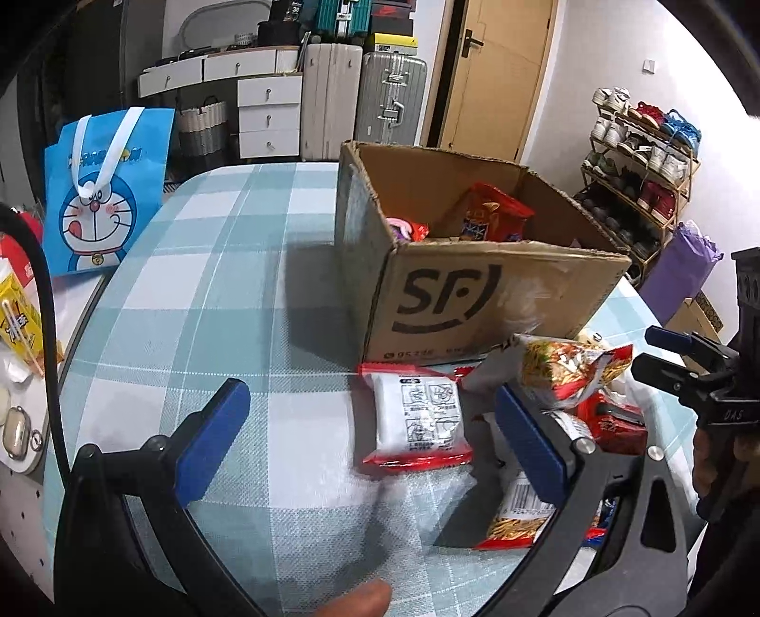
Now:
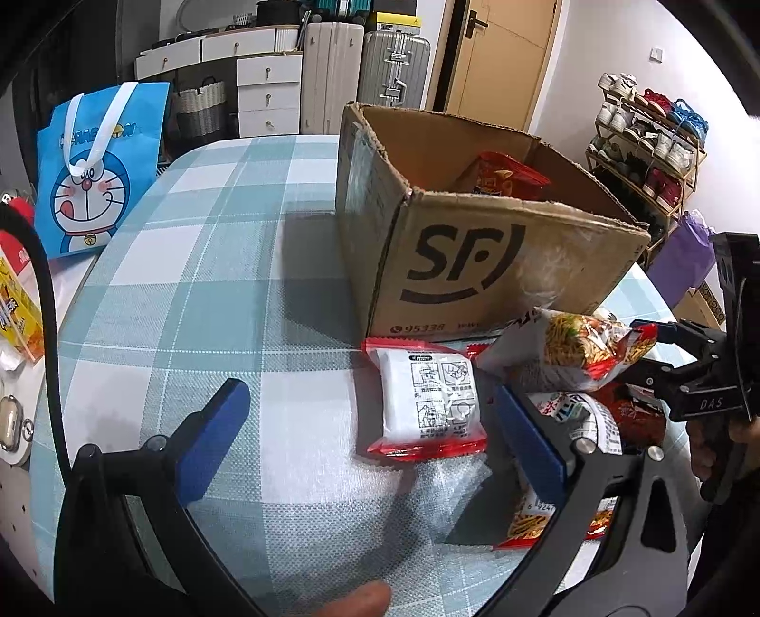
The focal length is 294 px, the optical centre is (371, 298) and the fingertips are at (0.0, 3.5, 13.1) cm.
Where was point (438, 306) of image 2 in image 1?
[426, 335]
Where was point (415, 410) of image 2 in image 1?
[404, 427]
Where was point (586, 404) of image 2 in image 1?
[560, 421]
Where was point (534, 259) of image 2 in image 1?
[513, 291]
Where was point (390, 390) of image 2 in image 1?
[383, 409]
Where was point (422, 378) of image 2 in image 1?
[411, 399]
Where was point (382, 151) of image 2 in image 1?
[375, 198]
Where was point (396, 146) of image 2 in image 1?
[389, 186]
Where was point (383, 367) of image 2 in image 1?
[376, 389]
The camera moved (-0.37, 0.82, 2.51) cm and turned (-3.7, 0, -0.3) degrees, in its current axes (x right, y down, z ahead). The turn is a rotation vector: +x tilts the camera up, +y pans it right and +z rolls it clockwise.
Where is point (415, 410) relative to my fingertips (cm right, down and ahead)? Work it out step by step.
Same point in image 1: (404, 427)
Lens distortion: small
Without the rotation = (404, 427) rotated by (3.7, 0, 0.3) degrees = (403, 405)
Shift in x = 403 - 415 = -12 px
Pixels from centre = 403 - 371 = 32 px
Depth = (focal length · move right - pixels from centre · move ahead) / shift = (294 · (-0.37) - 32 · 2.51) / (-12) = (-108.78 - 80.32) / (-12) = -189.1 / (-12) = 15.8 cm
Right of the camera ≈ 2.5 cm
Down from the camera ≈ 6.4 cm
From the fingertips = (right, down, depth) - fingertips = (2.5, 6.4, 15.8) - (0.0, 3.5, 13.1) = (2.5, 2.9, 2.7) cm
If I closed now, would that point be between the fingertips? no
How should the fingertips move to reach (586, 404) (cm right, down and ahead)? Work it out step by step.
Same point in image 1: (560, 421)
Lens distortion: too large to triangulate
Estimated depth ≈ 12.9 cm
Right of the camera ≈ 12.6 cm
Down from the camera ≈ 6.2 cm
From the fingertips = (right, down, depth) - fingertips = (12.6, 6.2, 12.9) - (0.0, 3.5, 13.1) = (12.6, 2.7, -0.2) cm
If I closed now, would that point be between the fingertips? no
